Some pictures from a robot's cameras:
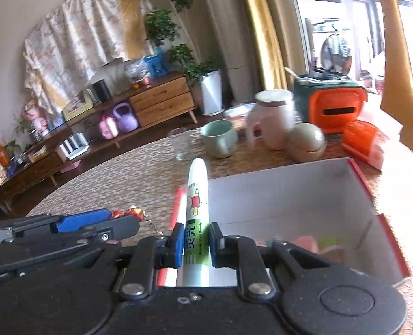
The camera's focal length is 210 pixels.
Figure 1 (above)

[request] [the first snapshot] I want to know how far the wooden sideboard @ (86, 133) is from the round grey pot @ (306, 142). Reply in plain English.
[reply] Straight-line distance, the wooden sideboard @ (86, 133) to the round grey pot @ (306, 142): 2.011 m.
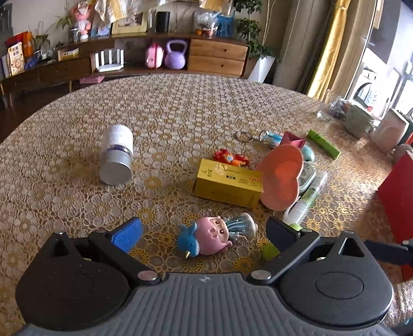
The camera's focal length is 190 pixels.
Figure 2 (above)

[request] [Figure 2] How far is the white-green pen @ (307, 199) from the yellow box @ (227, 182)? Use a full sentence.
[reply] From the white-green pen @ (307, 199) to the yellow box @ (227, 182) it is 0.105 m.
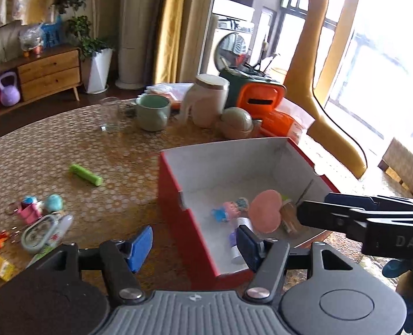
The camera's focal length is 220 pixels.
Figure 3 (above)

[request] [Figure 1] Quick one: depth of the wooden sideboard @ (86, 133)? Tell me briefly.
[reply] The depth of the wooden sideboard @ (86, 133) is 1.856 m.
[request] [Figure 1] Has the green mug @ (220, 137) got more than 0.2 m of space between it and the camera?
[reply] Yes
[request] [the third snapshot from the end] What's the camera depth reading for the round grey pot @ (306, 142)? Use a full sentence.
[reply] The round grey pot @ (306, 142) is at a depth of 0.413 m.
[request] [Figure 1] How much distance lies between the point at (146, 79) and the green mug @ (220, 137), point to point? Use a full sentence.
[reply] A straight line from the point at (146, 79) to the green mug @ (220, 137) would be 1.508 m long.
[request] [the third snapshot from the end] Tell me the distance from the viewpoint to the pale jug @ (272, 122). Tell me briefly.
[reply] The pale jug @ (272, 122) sits 0.469 m from the camera.
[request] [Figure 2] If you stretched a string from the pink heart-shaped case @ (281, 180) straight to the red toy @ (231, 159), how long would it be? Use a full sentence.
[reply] A string stretched from the pink heart-shaped case @ (281, 180) to the red toy @ (231, 159) would measure 0.072 m.
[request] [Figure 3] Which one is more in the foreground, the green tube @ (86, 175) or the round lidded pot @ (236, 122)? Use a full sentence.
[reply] From the camera's viewpoint, the closer of the green tube @ (86, 175) and the round lidded pot @ (236, 122) is the green tube.
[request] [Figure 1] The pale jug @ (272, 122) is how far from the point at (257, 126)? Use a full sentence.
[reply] The direct distance between the point at (257, 126) and the pale jug @ (272, 122) works out to 0.053 m.
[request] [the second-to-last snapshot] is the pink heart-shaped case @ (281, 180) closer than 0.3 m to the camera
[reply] Yes
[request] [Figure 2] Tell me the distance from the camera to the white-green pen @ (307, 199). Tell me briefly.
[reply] The white-green pen @ (307, 199) is at a depth of 0.209 m.
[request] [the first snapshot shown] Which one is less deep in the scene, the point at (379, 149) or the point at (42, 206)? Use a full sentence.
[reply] Between the point at (42, 206) and the point at (379, 149), the nearer to the camera turns out to be the point at (379, 149).
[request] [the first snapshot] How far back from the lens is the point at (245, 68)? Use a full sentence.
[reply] Looking through the camera, the point at (245, 68) is about 1.680 m away.
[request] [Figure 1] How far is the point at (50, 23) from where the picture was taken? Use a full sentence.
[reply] The distance between the lens and the point at (50, 23) is 1.203 m.
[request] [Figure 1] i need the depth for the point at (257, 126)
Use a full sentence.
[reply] Measured from the camera, the point at (257, 126) is 0.515 m away.
